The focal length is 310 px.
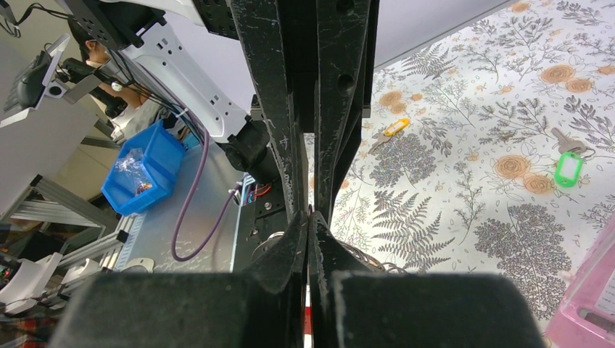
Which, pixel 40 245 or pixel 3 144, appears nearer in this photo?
pixel 3 144

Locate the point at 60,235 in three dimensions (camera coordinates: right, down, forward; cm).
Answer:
(-201.4, 46.6, 249.9)

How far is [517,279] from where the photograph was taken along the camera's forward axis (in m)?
0.33

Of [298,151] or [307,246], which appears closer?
[307,246]

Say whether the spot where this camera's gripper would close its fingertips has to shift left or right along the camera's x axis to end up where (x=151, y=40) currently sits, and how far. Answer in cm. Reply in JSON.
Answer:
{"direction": "left", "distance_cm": 21.6}

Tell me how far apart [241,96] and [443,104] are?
546 mm

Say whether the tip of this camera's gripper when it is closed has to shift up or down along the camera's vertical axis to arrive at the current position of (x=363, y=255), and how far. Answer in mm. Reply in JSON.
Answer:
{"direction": "down", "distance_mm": 90}

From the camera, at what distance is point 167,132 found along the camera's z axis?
91.5cm

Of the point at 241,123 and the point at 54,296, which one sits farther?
the point at 54,296

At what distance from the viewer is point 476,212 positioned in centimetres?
39.8

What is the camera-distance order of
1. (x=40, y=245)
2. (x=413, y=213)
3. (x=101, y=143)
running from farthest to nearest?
(x=101, y=143)
(x=40, y=245)
(x=413, y=213)

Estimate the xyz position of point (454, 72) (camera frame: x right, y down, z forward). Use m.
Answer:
(0.268, -0.195, 0.581)

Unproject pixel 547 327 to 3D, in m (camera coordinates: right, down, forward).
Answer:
(0.226, 0.142, 0.295)

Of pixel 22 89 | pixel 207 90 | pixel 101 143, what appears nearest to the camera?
pixel 207 90

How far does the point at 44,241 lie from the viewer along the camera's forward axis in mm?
2364

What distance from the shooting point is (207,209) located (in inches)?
27.91

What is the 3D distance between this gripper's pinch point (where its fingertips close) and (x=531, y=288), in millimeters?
301

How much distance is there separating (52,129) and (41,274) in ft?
5.47

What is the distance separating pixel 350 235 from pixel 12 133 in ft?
7.57

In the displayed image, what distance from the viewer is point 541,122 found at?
430 mm

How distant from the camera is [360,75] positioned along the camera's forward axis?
16.0 centimetres

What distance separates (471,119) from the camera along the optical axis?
0.49 meters

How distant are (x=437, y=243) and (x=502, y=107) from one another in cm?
24.7

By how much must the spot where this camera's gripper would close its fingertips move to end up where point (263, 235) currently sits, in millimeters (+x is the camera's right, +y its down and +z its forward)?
(-83, 85, 413)

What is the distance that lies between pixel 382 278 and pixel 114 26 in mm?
480

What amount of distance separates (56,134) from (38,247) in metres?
0.90

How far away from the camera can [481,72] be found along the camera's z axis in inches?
21.51
